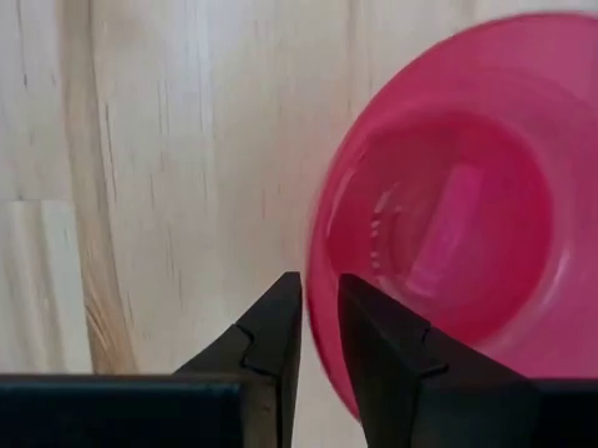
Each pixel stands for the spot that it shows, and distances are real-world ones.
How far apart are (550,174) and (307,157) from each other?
8.8 centimetres

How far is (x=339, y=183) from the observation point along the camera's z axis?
13.7cm

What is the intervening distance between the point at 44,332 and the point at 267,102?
10.4 cm

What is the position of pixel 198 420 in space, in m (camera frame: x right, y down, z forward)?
(-0.009, 0.017, 0.035)

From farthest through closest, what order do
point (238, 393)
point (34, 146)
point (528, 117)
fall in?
point (528, 117) > point (34, 146) > point (238, 393)

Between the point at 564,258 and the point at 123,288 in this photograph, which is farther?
the point at 564,258

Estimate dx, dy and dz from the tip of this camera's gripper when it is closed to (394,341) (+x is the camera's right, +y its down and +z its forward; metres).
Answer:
(0.010, 0.000, -0.041)

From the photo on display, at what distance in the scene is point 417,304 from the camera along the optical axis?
14.5cm

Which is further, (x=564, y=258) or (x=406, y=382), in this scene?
(x=564, y=258)

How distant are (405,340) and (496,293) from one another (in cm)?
9.7

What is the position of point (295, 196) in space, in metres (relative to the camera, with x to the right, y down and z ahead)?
(-0.001, -0.009, 0.135)

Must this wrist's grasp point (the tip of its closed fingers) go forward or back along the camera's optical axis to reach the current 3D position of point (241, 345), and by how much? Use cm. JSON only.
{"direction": "back", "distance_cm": 4.3}

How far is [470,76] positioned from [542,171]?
0.04 meters

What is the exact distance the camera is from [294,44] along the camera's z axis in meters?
0.13

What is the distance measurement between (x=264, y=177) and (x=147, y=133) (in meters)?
0.04

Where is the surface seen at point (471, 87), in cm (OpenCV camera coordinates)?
(5.8, -4.6, 13.8)

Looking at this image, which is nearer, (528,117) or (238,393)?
(238,393)

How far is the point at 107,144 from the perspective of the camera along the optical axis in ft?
0.40

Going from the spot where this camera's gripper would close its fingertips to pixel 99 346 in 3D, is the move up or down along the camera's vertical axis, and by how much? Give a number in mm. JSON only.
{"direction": "down", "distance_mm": 20}

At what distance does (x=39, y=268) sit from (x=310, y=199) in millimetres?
90

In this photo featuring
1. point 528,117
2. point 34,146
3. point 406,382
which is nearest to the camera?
point 406,382

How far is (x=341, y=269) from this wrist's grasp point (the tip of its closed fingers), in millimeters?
32

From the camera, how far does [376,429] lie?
0.254 feet

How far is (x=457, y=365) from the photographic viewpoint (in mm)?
61

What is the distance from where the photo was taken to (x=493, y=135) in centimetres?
14.1

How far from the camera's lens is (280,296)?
8.8cm

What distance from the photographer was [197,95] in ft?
0.41
